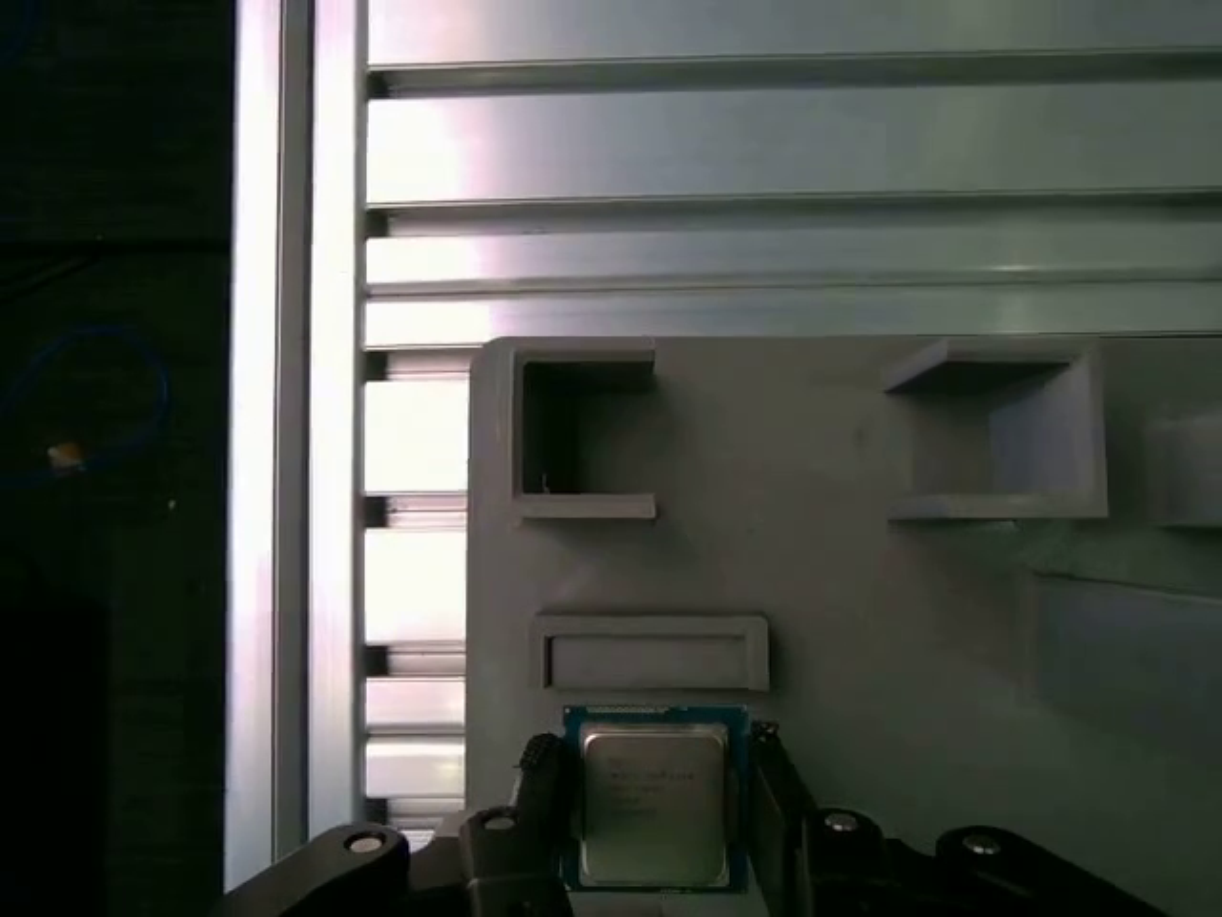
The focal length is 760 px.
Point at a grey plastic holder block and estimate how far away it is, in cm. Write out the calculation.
Pixel: (579, 650)
Opposite edges: (531, 652), (768, 652)
Size in pixels = 768 − 531 = 237 px
Real size ≈ 5.7 cm
Depth = focal length × real size / size in pixels = 760 × 5.7 / 237 = 18.3 cm
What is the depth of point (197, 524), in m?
1.060
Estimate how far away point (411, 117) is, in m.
0.210
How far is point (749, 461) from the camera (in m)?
0.196
